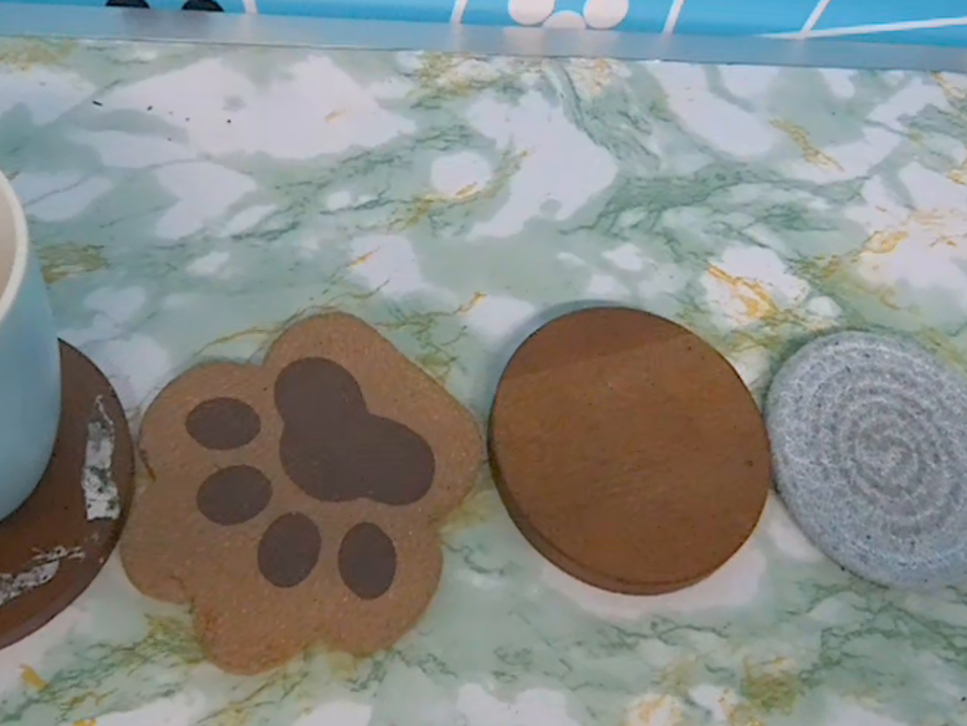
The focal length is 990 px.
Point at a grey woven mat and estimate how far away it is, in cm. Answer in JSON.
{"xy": [894, 460], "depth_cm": 40.3}
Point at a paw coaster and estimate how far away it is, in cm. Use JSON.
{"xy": [292, 498], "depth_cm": 35.1}
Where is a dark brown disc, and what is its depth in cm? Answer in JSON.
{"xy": [18, 585], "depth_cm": 31.7}
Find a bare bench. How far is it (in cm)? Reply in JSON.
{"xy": [564, 709], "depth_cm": 33.6}
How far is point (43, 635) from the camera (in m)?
0.321
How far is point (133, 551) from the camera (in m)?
0.333
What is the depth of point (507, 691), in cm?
33.6
